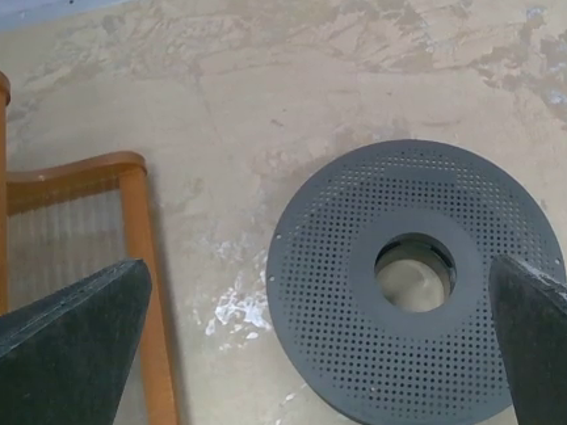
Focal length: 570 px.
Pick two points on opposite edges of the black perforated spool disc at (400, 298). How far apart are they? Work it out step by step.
True span ≈ 19.8 cm
Opposite edges: (348, 416), (466, 151)
Span in the image = sqrt((466 - 348)^2 + (416 - 151)^2) = 290 px
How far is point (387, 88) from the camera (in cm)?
52.0
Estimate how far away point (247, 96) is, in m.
0.519
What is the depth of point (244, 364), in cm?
41.6
